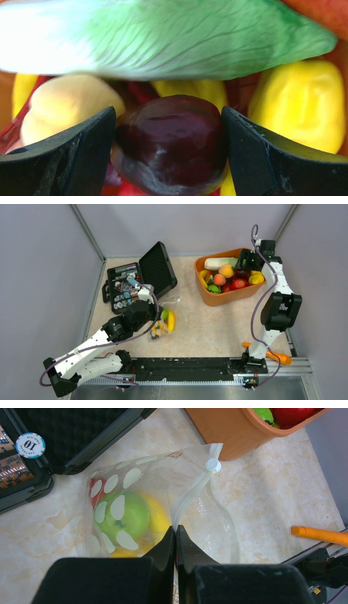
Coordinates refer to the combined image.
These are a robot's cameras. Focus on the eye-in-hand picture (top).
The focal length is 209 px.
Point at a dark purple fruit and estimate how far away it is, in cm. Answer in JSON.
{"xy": [172, 142], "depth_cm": 11.1}
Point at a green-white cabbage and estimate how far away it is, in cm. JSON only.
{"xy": [163, 32], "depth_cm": 15.4}
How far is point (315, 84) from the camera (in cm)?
14.5
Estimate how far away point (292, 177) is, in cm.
6.3
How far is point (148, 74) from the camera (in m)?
0.17
